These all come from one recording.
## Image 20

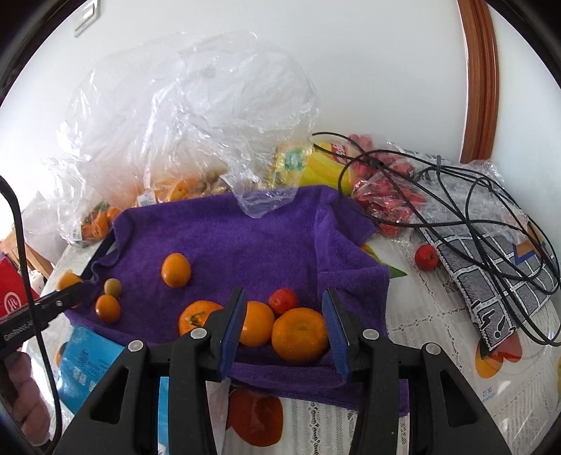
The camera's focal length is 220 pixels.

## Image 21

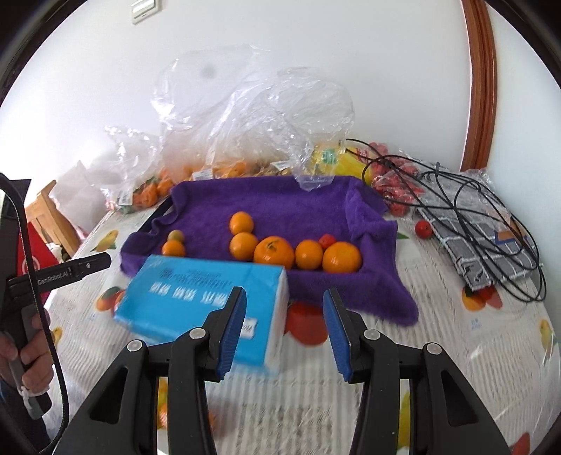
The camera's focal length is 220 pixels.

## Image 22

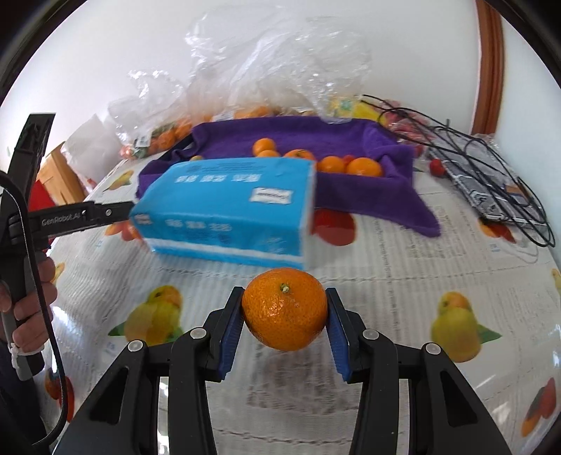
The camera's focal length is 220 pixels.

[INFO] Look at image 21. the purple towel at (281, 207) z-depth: 344 mm
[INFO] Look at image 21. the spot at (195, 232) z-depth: 315 mm
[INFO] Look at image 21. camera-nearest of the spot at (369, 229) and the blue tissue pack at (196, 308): the blue tissue pack at (196, 308)
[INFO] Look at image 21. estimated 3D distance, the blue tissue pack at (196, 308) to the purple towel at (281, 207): 228 mm
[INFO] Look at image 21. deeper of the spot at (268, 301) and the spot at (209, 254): the spot at (209, 254)
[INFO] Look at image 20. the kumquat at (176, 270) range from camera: 195 mm
